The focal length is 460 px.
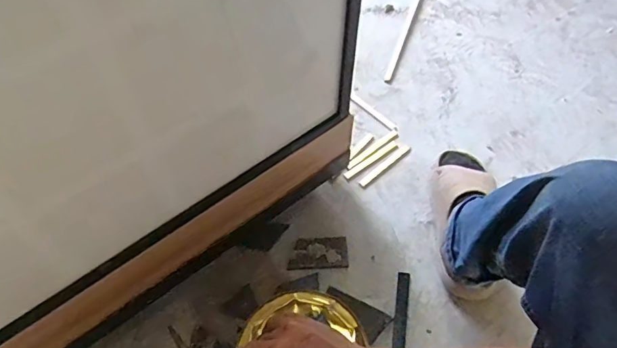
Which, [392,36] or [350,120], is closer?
[350,120]

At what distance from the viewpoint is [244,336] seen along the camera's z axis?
575mm

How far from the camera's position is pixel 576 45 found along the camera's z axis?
107.4cm

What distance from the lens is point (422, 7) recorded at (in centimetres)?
117.4

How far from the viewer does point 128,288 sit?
73.8 cm

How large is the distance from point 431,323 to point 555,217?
1.490 ft

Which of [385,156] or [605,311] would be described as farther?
[385,156]

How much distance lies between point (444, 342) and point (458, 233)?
210 millimetres

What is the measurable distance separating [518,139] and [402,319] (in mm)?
475

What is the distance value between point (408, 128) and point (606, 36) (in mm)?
538

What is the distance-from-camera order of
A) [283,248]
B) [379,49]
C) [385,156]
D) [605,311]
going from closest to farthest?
[605,311] < [283,248] < [385,156] < [379,49]

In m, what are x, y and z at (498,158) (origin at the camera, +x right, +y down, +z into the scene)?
(0.396, -0.032, 0.963)

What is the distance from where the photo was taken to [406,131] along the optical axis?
38.89 inches

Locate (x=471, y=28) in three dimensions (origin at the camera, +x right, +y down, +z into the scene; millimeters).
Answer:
(395, -352, 1125)

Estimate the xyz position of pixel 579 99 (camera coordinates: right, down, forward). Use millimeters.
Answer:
(603, -165, 1032)

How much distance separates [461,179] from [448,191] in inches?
1.21

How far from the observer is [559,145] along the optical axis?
3.219 feet

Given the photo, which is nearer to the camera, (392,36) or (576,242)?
(576,242)

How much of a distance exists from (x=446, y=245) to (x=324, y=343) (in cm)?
32.5

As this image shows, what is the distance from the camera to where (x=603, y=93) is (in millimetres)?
1027

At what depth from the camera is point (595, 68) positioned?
41.39 inches

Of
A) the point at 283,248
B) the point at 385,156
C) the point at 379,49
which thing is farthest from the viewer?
the point at 379,49

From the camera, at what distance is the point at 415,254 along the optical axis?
33.20 inches
